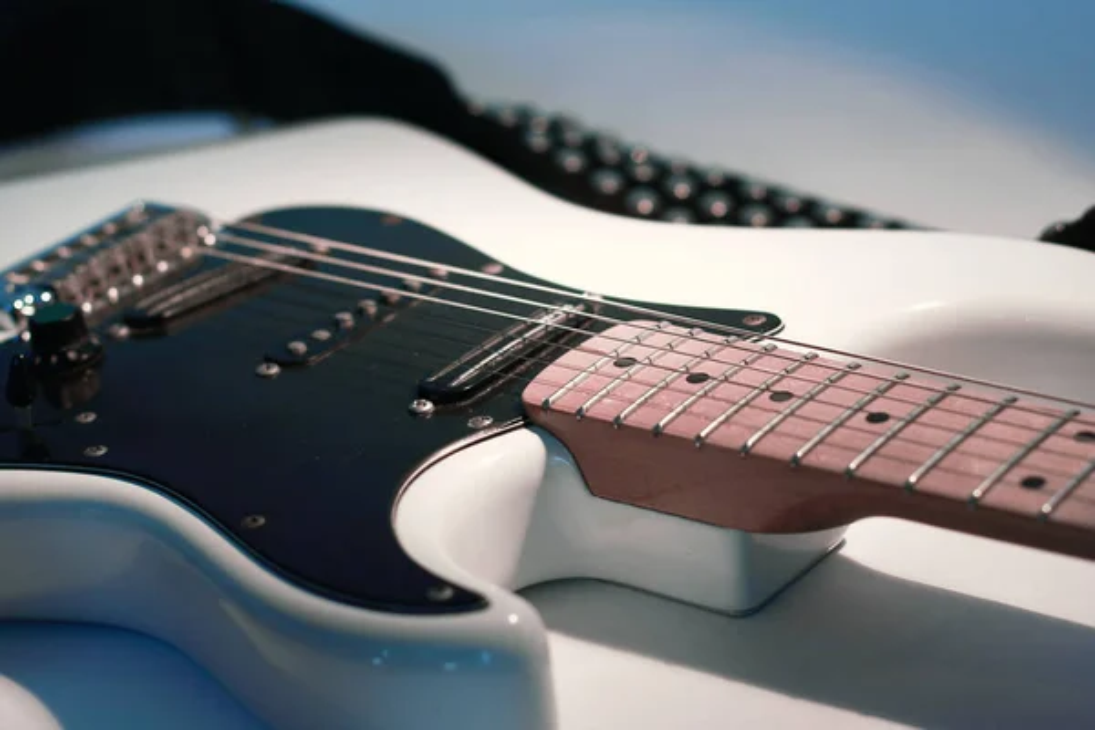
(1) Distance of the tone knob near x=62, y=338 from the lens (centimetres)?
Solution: Roughly 66.8 centimeters.
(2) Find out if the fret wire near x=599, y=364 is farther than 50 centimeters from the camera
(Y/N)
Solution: Y.
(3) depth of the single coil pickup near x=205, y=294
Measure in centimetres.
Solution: Roughly 71.8 centimeters.
